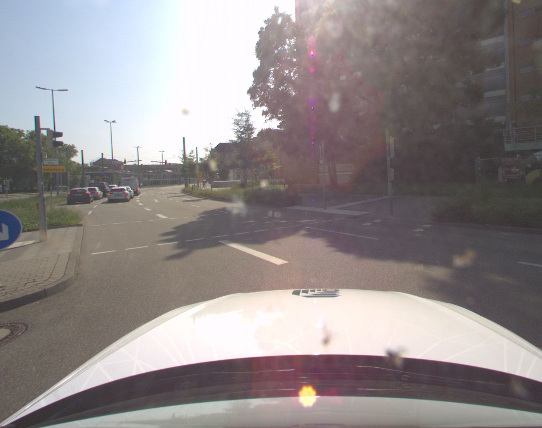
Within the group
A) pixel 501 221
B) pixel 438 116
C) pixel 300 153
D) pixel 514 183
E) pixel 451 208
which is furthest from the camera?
pixel 300 153

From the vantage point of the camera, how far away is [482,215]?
25.2ft

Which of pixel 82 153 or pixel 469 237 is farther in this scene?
pixel 469 237

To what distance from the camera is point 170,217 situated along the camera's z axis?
14.7 m

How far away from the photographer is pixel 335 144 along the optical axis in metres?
20.8

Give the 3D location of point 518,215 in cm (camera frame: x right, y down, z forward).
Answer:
(682, 10, 715)

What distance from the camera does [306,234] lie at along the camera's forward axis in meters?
8.29

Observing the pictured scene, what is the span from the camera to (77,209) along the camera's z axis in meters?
5.19

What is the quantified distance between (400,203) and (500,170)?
840 centimetres

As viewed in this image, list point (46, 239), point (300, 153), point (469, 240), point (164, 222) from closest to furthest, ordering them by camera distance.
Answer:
point (46, 239)
point (469, 240)
point (164, 222)
point (300, 153)

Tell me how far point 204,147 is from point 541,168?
28.5 metres

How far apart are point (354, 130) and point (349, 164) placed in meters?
17.8

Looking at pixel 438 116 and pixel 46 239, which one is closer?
pixel 46 239

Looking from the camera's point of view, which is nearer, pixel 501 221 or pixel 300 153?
pixel 501 221

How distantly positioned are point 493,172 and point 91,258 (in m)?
29.3

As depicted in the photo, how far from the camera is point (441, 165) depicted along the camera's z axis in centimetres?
2394

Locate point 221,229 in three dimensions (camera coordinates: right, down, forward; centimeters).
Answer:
(-156, 47, 1010)

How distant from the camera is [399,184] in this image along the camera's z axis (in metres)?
23.0

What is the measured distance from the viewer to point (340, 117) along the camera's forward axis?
1984cm

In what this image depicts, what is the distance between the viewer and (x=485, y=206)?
301 inches

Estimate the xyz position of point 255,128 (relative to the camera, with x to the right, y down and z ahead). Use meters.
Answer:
(-1.05, -6.24, 21.11)

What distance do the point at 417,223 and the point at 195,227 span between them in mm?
7683

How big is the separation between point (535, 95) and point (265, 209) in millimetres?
12688
